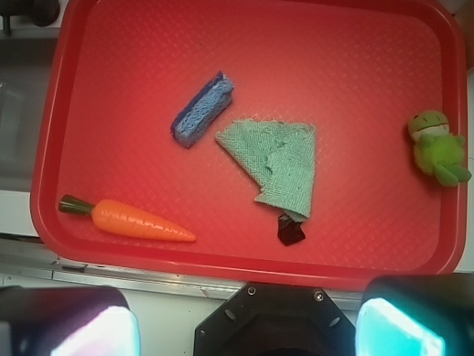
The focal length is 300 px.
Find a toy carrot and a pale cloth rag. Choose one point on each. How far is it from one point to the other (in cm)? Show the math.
Toy carrot: at (138, 221), depth ≈ 26.6 cm
Pale cloth rag: at (273, 165), depth ≈ 27.3 cm
Offset in the image plane ≈ 12.9 cm
Depth offset = 27.3 − 26.6 = 0.7 cm
Distance = √(offset in the image plane² + depth offset²) = √(12.9² + 0.7²) = 12.9 cm
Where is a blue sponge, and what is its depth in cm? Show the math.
Location: (202, 110)
Edges: (176, 140), (231, 80)
Size in the image = √((231 − 176)² + (140 − 80)²) = 81 px
True size ≈ 7.3 cm
Distance from the camera = focal length × true size ÷ size in the image = 300 × 7.3 ÷ 81 = 27.0 cm
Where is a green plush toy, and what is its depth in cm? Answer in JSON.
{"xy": [437, 147], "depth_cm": 25.9}
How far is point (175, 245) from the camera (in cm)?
27.8
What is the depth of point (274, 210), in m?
0.282
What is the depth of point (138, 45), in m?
0.302
